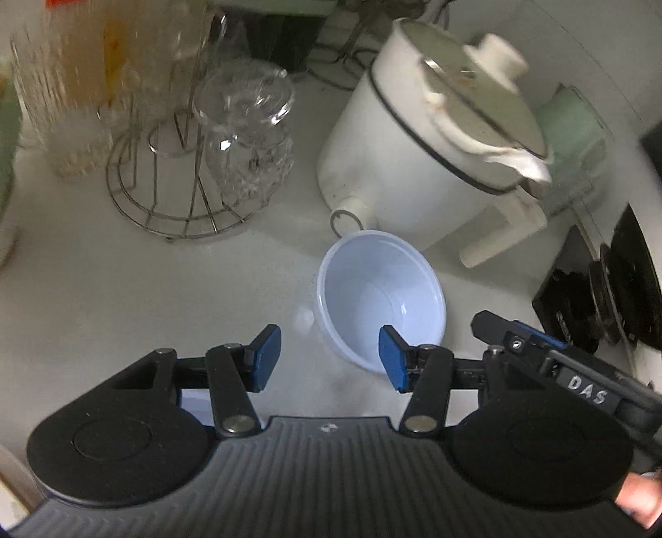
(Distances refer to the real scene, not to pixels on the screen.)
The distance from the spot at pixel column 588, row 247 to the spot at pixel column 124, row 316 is 37.9 inches.
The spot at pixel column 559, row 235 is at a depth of 22.1 inches.
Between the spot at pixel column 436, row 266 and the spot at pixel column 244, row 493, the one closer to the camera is the spot at pixel column 244, row 493.
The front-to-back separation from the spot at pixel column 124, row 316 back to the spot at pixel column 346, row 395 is 1.8 inches.
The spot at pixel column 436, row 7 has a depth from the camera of 18.1 inches.
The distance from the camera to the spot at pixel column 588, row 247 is 24.7 inches.
